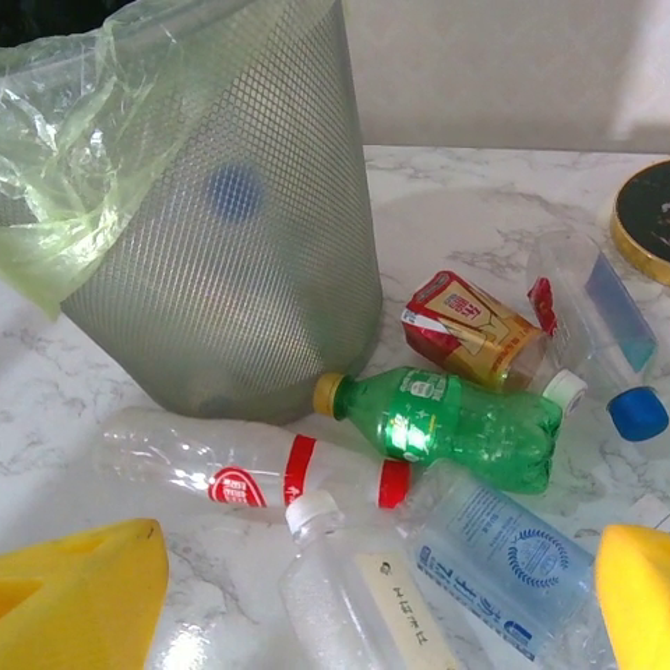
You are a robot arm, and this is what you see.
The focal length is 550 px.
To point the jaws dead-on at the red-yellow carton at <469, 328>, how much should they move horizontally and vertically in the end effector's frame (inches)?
Shift 2.3 inches to the right and 3.0 inches down.
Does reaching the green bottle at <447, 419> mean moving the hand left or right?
For the green bottle at <447, 419>, it's right.
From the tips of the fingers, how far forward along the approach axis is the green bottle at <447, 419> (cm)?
Looks like 21.0 centimetres.
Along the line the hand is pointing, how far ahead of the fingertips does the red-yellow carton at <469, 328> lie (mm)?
270 millimetres in the pointing direction.
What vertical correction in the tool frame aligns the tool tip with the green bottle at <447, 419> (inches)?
In the gripper frame, the vertical correction needed to align with the green bottle at <447, 419> is 4.3 inches down.
